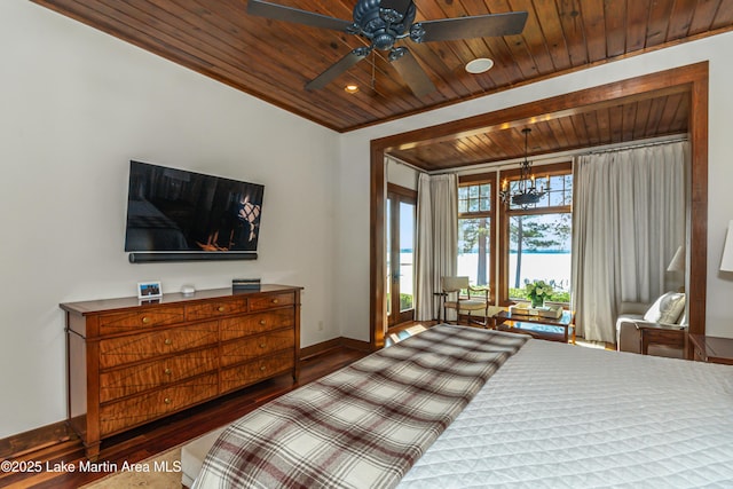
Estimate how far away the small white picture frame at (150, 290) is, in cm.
251.4
